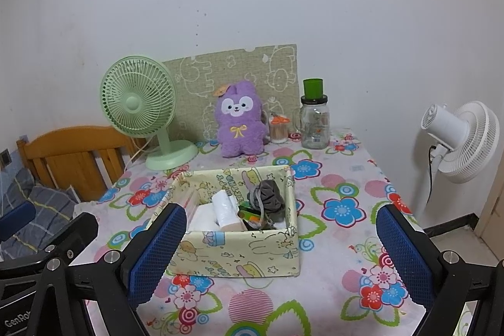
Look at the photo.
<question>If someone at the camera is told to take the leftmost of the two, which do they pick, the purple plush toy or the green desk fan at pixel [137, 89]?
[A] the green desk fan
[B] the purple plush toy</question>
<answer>[A] the green desk fan</answer>
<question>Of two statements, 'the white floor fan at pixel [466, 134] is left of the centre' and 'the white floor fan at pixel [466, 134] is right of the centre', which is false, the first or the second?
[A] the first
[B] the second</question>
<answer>[A] the first</answer>
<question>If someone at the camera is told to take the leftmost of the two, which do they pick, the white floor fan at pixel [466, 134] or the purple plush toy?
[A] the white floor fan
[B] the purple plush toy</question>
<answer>[B] the purple plush toy</answer>
